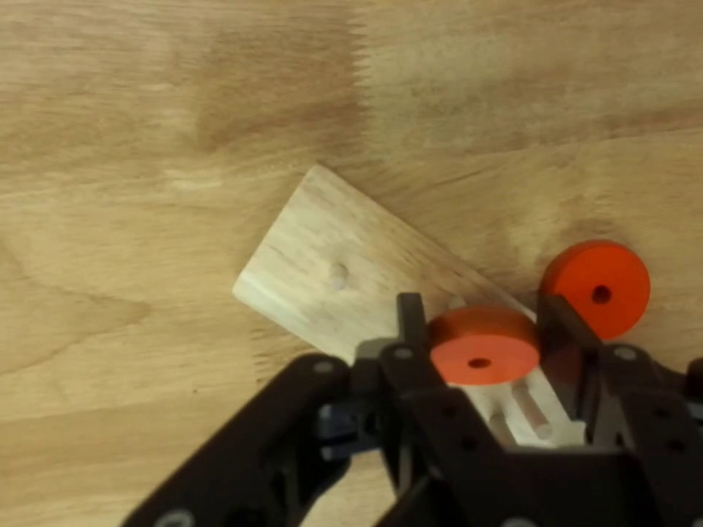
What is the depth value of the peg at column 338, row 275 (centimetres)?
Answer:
19.5
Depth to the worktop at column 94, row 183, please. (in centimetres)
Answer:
18.7
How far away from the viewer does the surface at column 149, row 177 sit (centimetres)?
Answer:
18.7
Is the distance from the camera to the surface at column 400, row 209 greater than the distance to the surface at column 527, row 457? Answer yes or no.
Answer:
yes
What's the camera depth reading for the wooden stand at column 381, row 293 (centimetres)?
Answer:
19.7
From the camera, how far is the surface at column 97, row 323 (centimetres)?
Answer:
19.9
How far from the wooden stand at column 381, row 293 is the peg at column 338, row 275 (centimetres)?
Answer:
1.7
